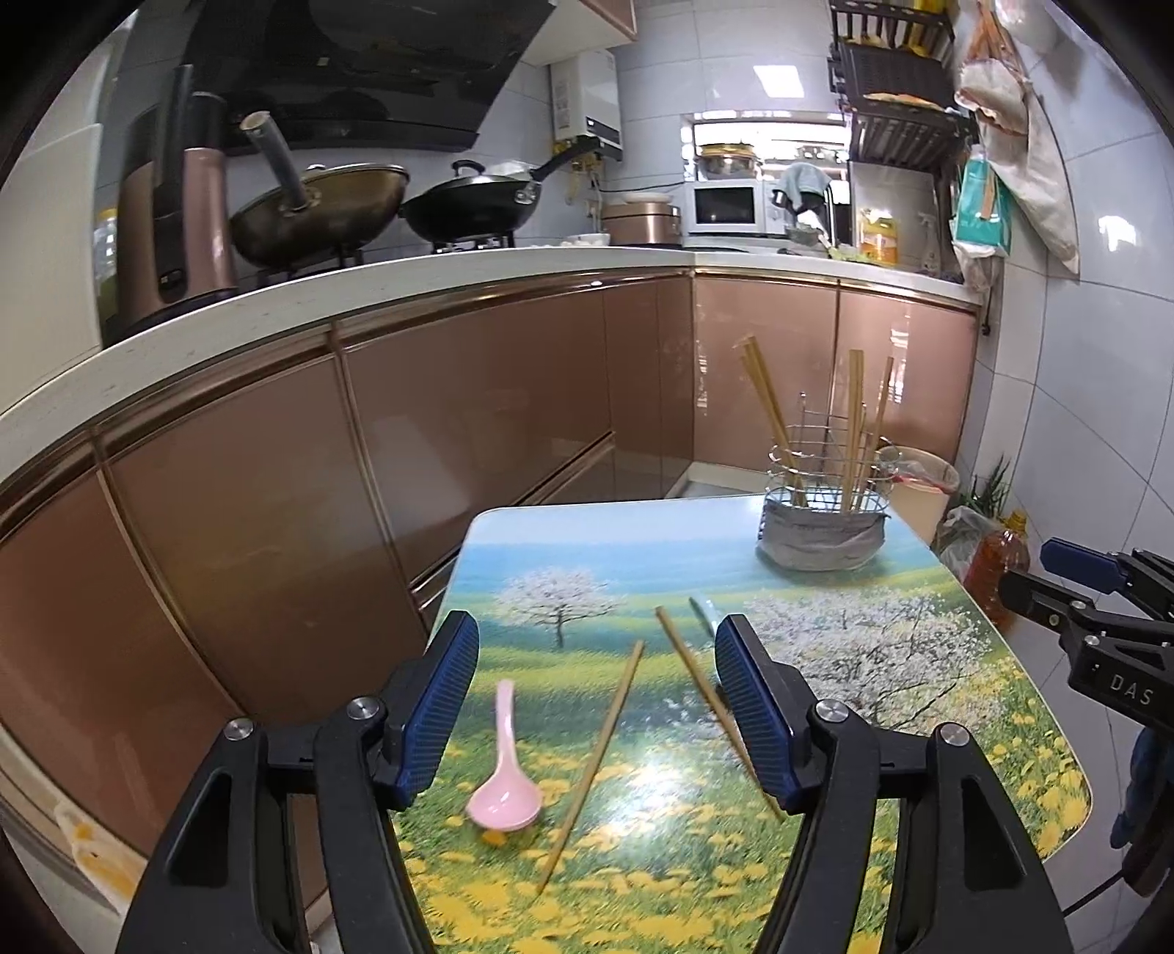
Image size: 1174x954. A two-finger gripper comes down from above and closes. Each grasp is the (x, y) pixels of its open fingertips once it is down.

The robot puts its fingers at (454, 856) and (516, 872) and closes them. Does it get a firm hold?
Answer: No

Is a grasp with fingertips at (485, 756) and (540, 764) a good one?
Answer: Yes

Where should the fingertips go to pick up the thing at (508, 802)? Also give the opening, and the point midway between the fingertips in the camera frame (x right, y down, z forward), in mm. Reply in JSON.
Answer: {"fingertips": [[484, 753], [533, 755]], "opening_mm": 38, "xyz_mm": [-66, 191, 297]}

